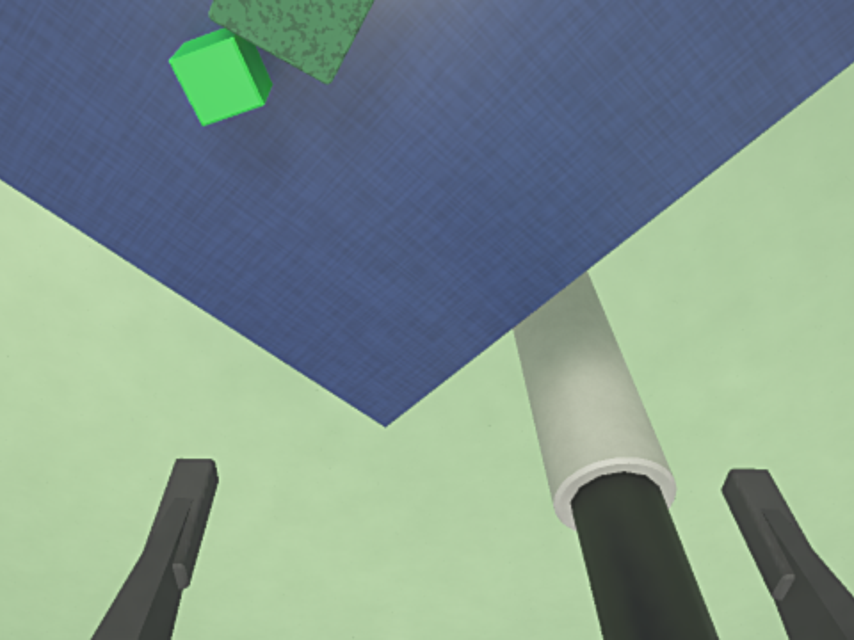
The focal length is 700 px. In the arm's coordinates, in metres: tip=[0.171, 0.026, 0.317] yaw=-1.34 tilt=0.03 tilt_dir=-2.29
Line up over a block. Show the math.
Block: pixel (221, 75)
Going straight down, the gripper lands at: (422, 69)
Offset right in the image ≈ -0.093 m
Offset up in the image ≈ 0.005 m
Image right, in the arm's axes = (cos(yaw), sin(yaw)) = (cos(-1.34), sin(-1.34)) = (0.229, -0.973)
Image up, in the arm's axes = (-sin(yaw), cos(yaw)) = (0.973, 0.229)
Move = offset right × image right + offset up × image up = -0.093 × (0.229, -0.973) + 0.005 × (0.973, 0.229) = (-0.016, 0.092) m
Target = tip + move = (0.171, 0.026) + (-0.016, 0.092) = (0.155, 0.118) m
Length of the move = √((-0.016)² + 0.092²) = 0.093 m
Lined up already (within 0.02 m)? 0.093 ≥ 0.02, so no
